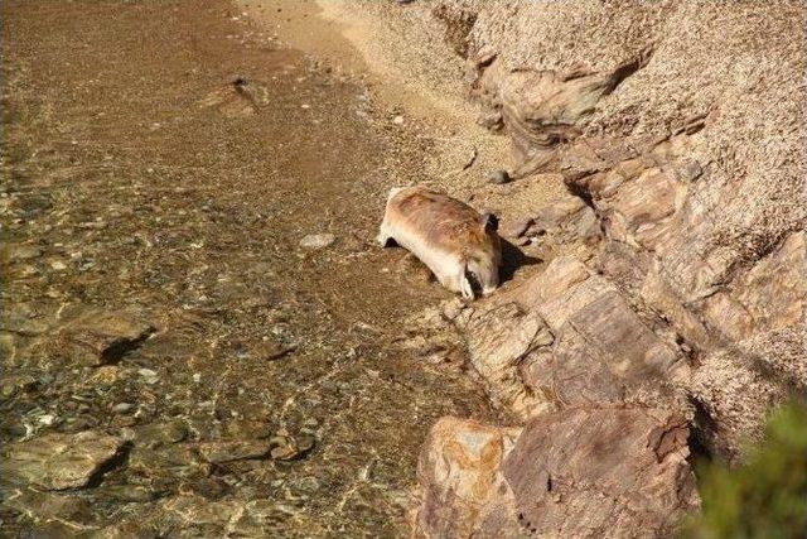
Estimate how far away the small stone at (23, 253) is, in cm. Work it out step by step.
Endpoints: (9, 255), (41, 253)
Actual size ~ 38.5 cm
Apparent size = sqrt((41 - 9)**2 + (255 - 253)**2) = 32 px
Focal length ~ 930 px
Distance from the camera = focal length * actual size / apparent size = 930 * 38.5 / 32 = 1118.9 cm
